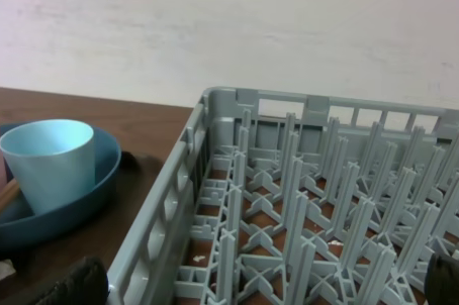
> If this picture were projected onto a translucent screen, which side would the blue cup be on for someone watching from behind it: left or right?
Options: left | right
right
> Suppose the gripper grabbed at its current spot and missed the blue cup; from the camera's view, was the miss to the left or right of the blue cup?
Options: left | right
right
